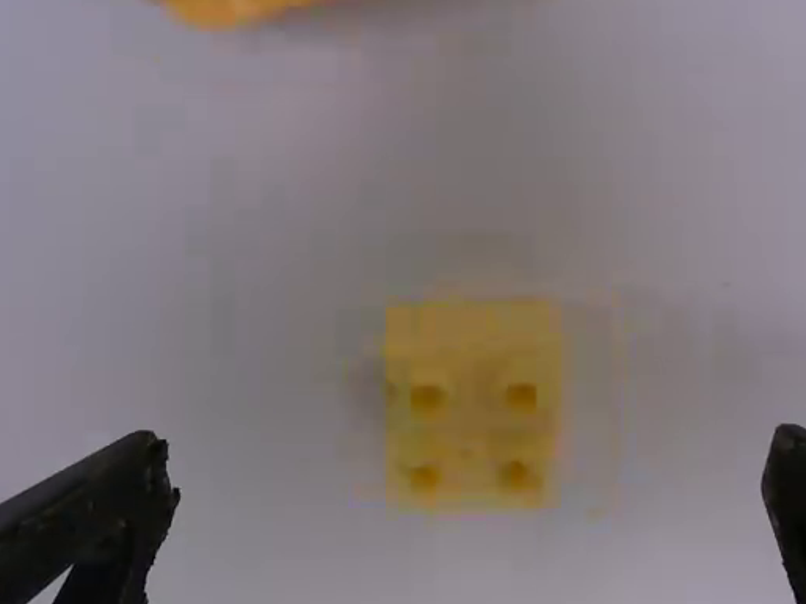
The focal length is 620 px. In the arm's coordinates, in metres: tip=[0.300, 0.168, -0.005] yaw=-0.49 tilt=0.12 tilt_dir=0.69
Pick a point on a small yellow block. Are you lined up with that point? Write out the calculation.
Small yellow block: at (472, 405)
Spot straight below the gripper: (464, 424)
Offset right in the image: about 0.001 m
Offset up in the image: about 0.004 m
Image right, in the arm's axes = (cos(yaw), sin(yaw)) = (cos(-0.49), sin(-0.49)) = (0.882, -0.471)
Image up, in the arm's axes = (-sin(yaw), cos(yaw)) = (0.471, 0.882)
Move = offset right * image right + offset up * image up = 0.001 * (0.882, -0.471) + 0.004 * (0.471, 0.882) = (0.003, 0.003) m
Goal = tip + move = (0.300, 0.168) + (0.003, 0.003) = (0.303, 0.171) m
Distance to move = sqrt(0.003^2 + 0.003^2) = 0.004 m
Lined up (within 0.02 m)? 0.004 < 0.02, so yes
